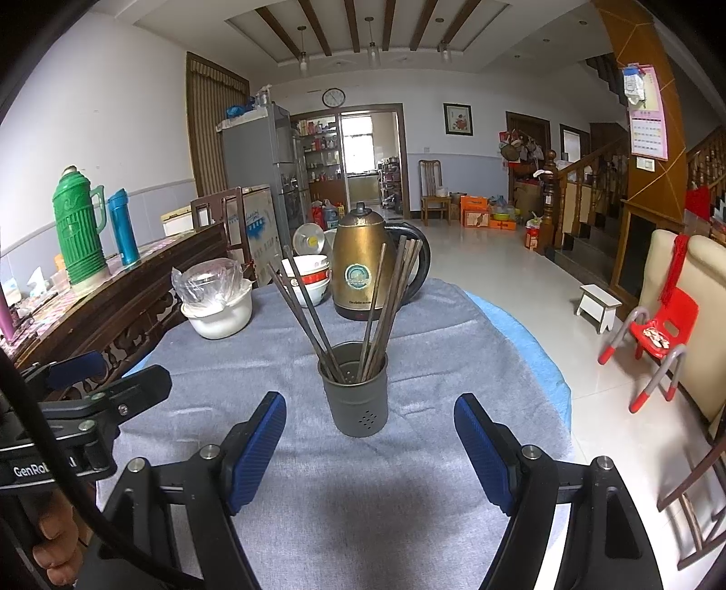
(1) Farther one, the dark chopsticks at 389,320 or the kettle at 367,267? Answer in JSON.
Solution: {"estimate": "kettle"}
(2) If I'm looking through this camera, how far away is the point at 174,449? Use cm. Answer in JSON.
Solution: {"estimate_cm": 31.0}
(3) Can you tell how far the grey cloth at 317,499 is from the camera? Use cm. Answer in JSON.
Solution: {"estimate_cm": 26.2}
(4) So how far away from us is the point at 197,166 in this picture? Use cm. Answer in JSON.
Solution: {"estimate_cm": 198.6}
